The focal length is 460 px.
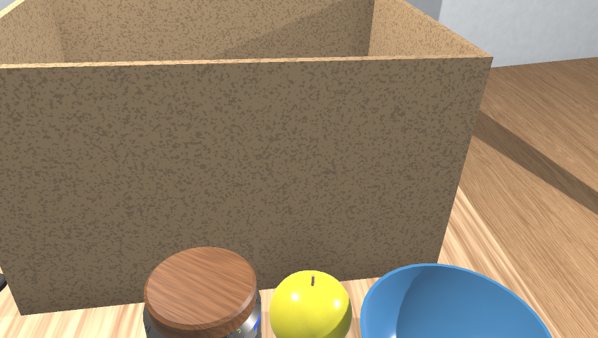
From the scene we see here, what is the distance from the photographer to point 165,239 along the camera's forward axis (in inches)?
14.91

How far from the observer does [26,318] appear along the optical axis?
0.393 meters

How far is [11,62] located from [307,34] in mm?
317

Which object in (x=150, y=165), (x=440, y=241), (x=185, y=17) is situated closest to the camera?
(x=150, y=165)

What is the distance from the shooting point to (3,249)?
35.6cm

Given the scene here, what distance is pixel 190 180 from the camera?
0.353m

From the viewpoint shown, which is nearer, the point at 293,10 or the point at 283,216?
the point at 283,216

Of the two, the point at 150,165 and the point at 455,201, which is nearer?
the point at 150,165

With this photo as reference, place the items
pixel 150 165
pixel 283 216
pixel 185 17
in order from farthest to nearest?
pixel 185 17 > pixel 283 216 > pixel 150 165

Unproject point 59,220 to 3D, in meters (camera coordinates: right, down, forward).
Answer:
(-0.182, 0.039, 0.351)

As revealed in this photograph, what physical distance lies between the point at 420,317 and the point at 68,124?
31.5 cm

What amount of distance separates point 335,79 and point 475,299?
0.221 m

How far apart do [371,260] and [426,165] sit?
10.9 centimetres

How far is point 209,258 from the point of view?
0.294 meters

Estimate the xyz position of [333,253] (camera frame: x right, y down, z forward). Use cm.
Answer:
(3.1, 7.7, 42.1)

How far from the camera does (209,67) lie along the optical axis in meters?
0.308

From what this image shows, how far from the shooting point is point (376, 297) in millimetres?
374

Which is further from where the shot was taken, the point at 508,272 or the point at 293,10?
the point at 293,10

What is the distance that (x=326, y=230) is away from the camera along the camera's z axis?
15.95 inches

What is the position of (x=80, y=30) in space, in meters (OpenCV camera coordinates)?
(-0.245, -0.156, 0.518)

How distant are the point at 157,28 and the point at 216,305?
37.9 cm

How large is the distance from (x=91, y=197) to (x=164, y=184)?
5.5cm

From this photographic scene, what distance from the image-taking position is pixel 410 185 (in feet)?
1.294
